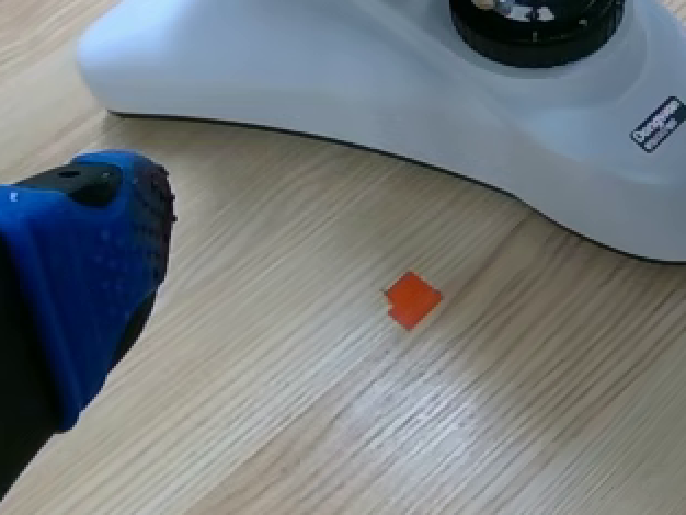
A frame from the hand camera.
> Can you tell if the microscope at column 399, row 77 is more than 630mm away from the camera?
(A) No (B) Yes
(A) No
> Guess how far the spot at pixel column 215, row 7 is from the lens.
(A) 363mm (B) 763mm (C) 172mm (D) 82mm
(A) 363mm
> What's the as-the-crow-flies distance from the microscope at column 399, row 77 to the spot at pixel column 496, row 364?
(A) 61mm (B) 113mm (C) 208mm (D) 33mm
(B) 113mm
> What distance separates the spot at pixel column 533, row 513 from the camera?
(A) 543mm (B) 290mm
(B) 290mm
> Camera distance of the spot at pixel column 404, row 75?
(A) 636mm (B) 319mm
(B) 319mm
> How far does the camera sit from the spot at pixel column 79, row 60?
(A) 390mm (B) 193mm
(A) 390mm
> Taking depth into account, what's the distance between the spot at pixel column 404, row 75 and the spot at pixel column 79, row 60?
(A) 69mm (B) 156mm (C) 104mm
(B) 156mm
